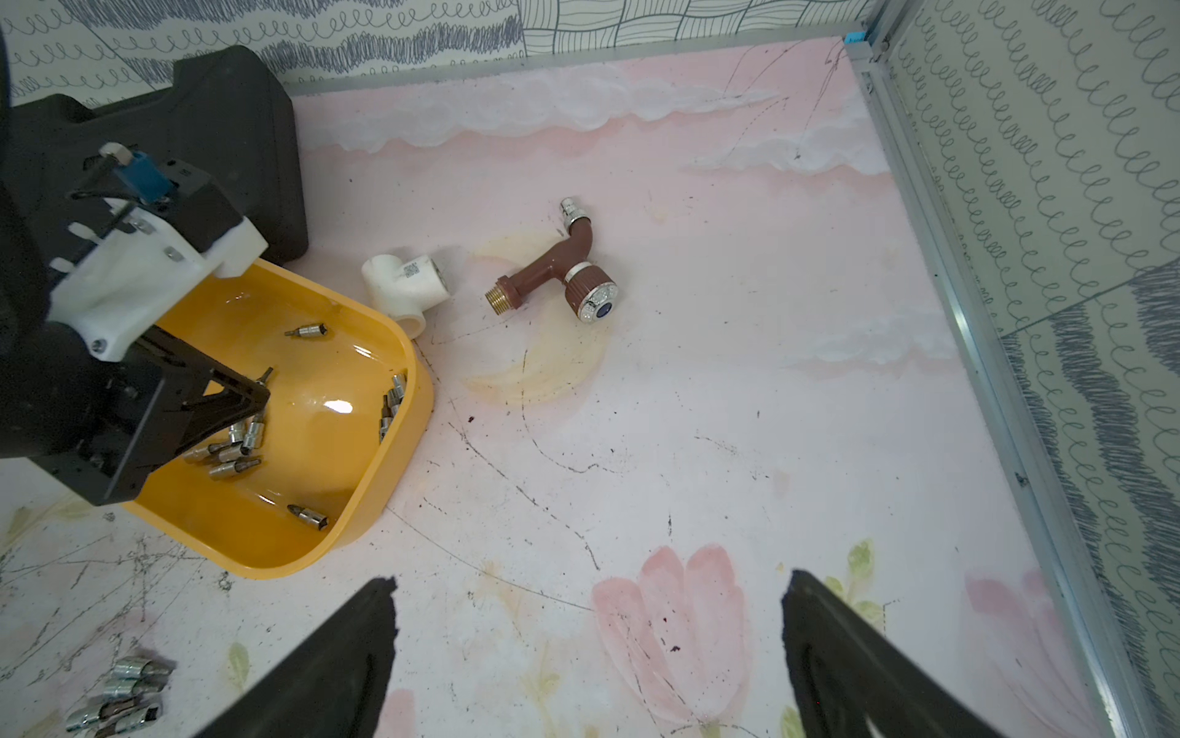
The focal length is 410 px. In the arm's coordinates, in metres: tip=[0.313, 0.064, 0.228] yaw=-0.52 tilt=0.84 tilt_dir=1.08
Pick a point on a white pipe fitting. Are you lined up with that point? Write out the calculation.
White pipe fitting: pixel (402, 287)
Where the gripper would land if lowered straight down: (595, 554)
Gap right in the image: about -0.149 m
Gap up in the image: about 0.177 m
Image right, in the arm's axes = (cos(yaw), sin(yaw)) = (cos(-0.52), sin(-0.52)) = (0.868, -0.497)
Image up, in the arm's axes = (-sin(yaw), cos(yaw)) = (0.497, 0.868)
Move = gap right * image right + gap up * image up = -0.149 * (0.868, -0.497) + 0.177 * (0.497, 0.868) = (-0.041, 0.228) m
New position = tip + move = (0.313, 0.064) + (-0.041, 0.228) = (0.272, 0.292) m
Distance to move = sqrt((-0.041)^2 + 0.228^2) = 0.232 m
Lined up (within 0.02 m)? 0.232 >= 0.02, so no
